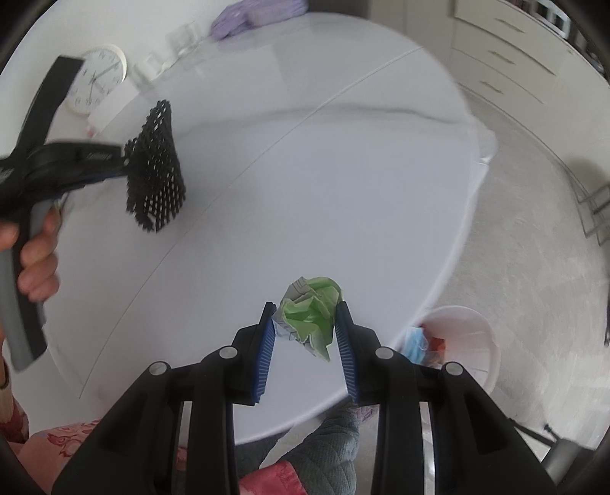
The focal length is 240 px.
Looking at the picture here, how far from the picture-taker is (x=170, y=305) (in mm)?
229

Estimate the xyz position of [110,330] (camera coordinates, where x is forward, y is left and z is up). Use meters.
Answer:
(0.237, 0.279, -0.114)

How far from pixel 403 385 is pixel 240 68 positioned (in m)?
0.563

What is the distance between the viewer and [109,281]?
262mm

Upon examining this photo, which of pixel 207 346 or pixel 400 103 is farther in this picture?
pixel 400 103

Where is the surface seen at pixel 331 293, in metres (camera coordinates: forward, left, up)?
(0.117, -0.014, -0.021)

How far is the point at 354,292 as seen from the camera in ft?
0.658

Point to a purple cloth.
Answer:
(259, 15)

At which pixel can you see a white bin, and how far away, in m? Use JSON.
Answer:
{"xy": [464, 342], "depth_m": 0.420}

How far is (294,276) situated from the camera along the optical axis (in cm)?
21.5

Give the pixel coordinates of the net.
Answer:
(156, 171)

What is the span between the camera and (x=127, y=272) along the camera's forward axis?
0.848 ft

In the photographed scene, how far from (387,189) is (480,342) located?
15.78 inches

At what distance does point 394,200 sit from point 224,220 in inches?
7.15

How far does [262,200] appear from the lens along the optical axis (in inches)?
9.73

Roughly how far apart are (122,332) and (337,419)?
2.482 ft

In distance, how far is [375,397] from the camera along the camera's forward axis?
0.206ft

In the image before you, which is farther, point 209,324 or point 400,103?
point 400,103

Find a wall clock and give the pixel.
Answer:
(97,77)

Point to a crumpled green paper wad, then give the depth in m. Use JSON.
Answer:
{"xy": [311, 312], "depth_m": 0.110}

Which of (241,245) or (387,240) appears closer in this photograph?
(387,240)

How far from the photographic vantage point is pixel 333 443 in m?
0.481
